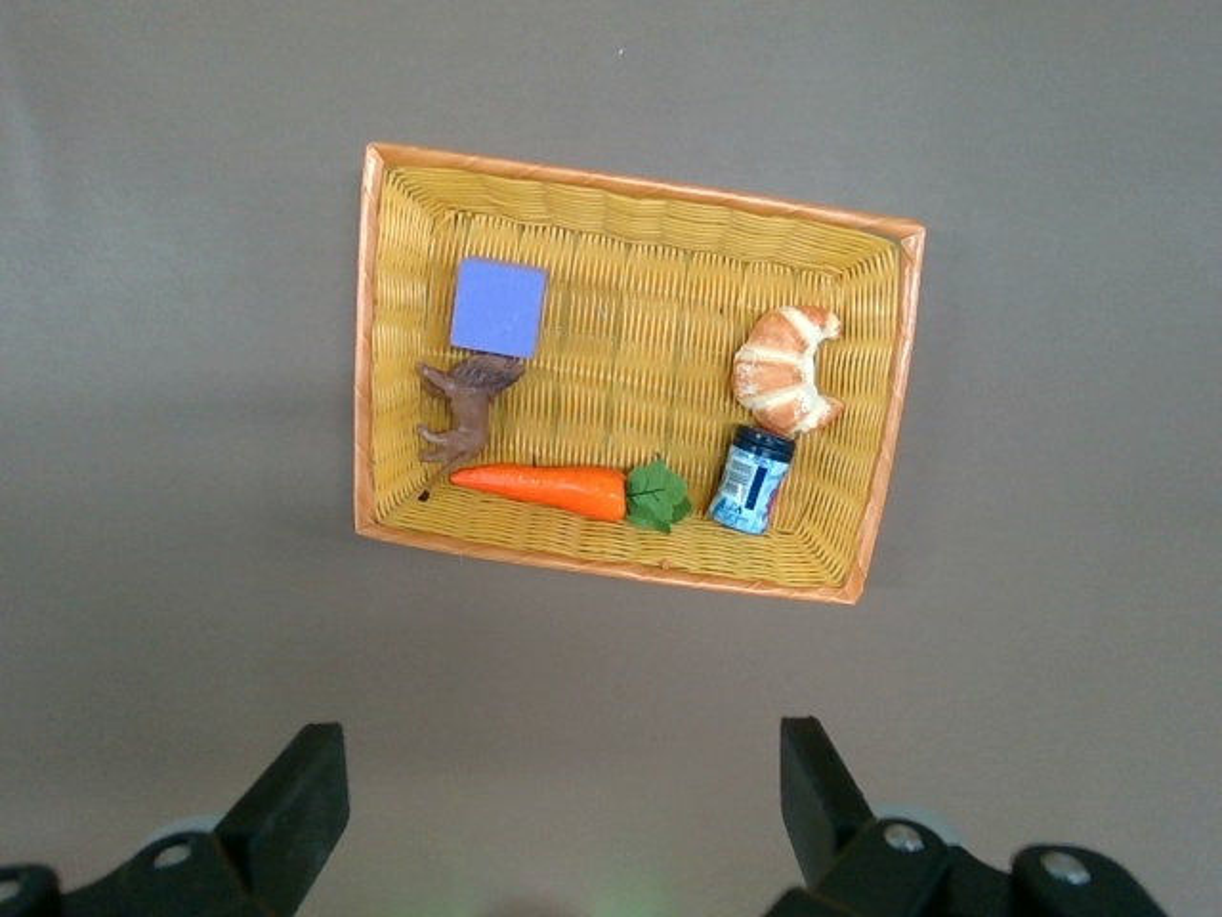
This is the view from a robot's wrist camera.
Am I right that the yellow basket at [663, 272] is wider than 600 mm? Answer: Nope.
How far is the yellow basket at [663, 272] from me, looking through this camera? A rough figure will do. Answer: 568 mm.
